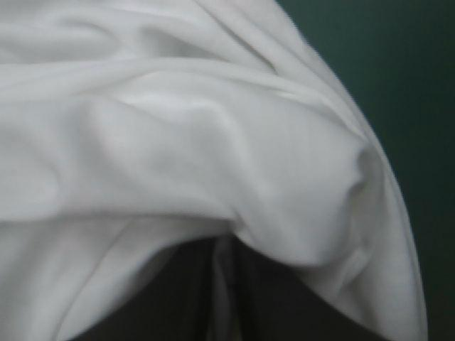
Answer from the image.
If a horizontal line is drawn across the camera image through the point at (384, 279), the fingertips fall above it.
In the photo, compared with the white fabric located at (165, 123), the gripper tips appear lower.
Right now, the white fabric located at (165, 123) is 4.9 cm from the gripper tips.
